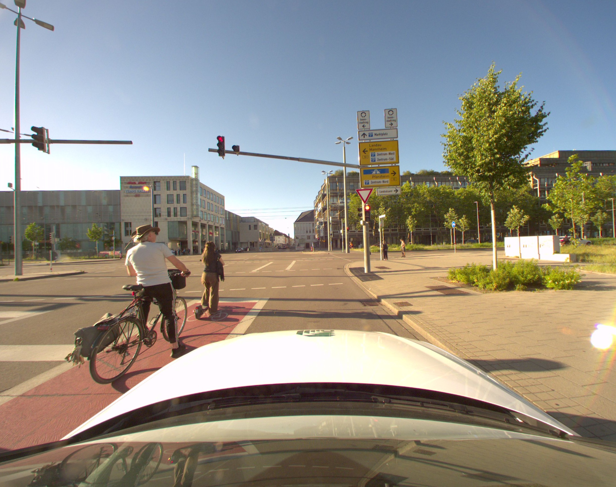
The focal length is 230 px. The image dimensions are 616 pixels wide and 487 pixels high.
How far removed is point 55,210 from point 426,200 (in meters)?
94.7

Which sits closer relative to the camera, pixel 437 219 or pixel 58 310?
pixel 58 310

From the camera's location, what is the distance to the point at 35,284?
9.28 metres

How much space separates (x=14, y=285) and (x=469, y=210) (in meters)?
70.4

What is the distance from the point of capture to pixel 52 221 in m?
59.1

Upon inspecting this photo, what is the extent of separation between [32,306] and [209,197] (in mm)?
75189

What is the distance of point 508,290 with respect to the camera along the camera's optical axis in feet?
20.0

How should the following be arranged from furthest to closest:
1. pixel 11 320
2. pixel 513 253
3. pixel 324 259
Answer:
pixel 324 259 → pixel 513 253 → pixel 11 320

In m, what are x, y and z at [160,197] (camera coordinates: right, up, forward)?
(-40.20, 11.67, 61.11)

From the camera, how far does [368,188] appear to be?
11243mm

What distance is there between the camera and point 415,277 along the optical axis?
898 centimetres

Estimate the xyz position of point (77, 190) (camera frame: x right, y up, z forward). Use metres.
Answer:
(-60.70, 13.10, 59.48)

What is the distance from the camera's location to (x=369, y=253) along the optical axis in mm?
27375

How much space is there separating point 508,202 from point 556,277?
3097 inches

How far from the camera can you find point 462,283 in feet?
23.9

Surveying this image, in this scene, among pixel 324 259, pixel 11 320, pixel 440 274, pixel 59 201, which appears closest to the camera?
pixel 11 320

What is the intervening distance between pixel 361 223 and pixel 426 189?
1745 cm

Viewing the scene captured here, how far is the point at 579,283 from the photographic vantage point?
6325 millimetres

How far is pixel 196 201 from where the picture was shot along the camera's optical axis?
62.8 m

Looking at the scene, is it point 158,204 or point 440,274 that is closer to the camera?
point 440,274

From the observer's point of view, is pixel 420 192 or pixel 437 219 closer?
pixel 420 192

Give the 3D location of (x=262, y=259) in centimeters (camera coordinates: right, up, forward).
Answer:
(-493, -171, 2263)

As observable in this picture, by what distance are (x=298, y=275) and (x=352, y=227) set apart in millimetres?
61696
